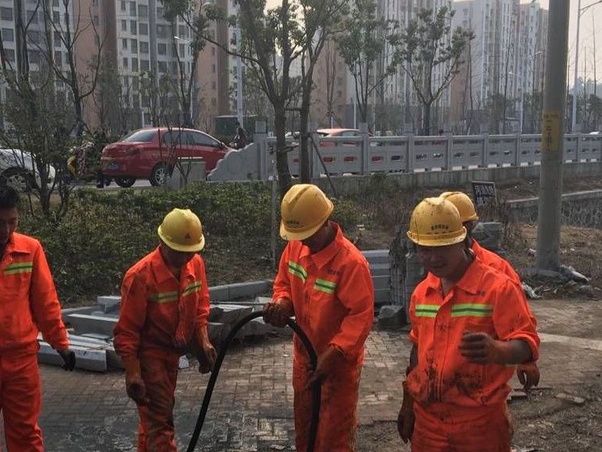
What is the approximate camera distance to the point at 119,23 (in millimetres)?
70807

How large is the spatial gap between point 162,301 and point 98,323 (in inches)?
161

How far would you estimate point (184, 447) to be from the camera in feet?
18.0

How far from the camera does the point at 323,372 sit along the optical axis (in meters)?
3.71

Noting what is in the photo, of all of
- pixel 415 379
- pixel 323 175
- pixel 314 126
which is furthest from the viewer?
pixel 314 126

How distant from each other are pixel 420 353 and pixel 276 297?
1123 mm

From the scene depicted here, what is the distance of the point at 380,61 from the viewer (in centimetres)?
5265

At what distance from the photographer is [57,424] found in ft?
19.6

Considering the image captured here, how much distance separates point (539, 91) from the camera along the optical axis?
58.5 m

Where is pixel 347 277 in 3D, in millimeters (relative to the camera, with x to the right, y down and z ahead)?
(226, 253, 4001)

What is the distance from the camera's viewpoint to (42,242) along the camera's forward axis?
10776 millimetres

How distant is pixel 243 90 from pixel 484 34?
32.8 m

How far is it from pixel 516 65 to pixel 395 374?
7268 cm

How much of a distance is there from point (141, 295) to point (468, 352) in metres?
1.98

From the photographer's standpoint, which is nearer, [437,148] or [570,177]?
[437,148]

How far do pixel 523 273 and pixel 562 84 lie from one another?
8.65 feet

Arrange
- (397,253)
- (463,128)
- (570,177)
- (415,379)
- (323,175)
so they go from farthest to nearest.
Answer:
(463,128) → (570,177) → (323,175) → (397,253) → (415,379)

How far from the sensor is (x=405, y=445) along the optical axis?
5.56 meters

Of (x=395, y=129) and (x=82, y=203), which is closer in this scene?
(x=82, y=203)

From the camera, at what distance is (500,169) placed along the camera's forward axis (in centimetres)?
2352

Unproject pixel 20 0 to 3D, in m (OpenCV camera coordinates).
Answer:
(-8.79, -7.03, 25.94)

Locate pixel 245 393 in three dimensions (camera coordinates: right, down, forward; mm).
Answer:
(-465, 1398, 6748)

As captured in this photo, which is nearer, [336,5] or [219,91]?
[336,5]
